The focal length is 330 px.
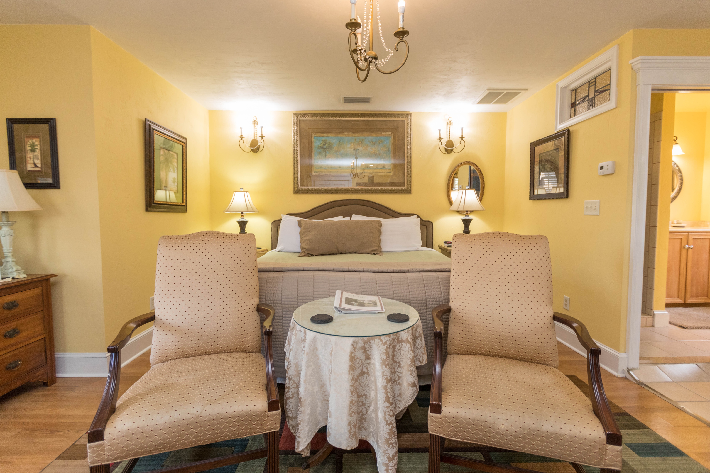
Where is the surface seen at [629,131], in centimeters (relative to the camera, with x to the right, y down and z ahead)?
(197, -75, 237)

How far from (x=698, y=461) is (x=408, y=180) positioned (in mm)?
3422

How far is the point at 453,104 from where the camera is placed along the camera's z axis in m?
4.02

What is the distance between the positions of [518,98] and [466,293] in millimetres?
3098

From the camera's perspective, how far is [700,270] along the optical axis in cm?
387

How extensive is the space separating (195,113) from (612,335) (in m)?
4.64

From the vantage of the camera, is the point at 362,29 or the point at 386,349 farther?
the point at 362,29

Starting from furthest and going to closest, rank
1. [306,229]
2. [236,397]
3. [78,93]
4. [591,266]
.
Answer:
[306,229] → [591,266] → [78,93] → [236,397]

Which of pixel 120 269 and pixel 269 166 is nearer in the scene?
pixel 120 269

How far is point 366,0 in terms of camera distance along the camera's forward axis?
1.98m

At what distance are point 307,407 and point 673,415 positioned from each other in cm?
215

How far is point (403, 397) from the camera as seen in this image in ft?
5.08

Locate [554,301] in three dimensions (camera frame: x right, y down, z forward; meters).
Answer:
(1.97, 0.64, 3.27)

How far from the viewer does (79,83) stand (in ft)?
7.64

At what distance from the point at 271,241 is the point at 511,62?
10.6ft

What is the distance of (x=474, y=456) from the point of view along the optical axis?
62.9 inches

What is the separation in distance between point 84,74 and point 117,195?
2.84ft

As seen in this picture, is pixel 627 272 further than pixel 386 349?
Yes

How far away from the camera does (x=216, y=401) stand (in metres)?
1.26

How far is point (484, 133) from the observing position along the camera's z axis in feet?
14.3

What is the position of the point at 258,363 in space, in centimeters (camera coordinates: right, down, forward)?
(-46, 60, 157)

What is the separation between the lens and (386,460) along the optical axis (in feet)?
4.53

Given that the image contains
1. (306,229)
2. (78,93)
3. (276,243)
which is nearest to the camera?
(78,93)
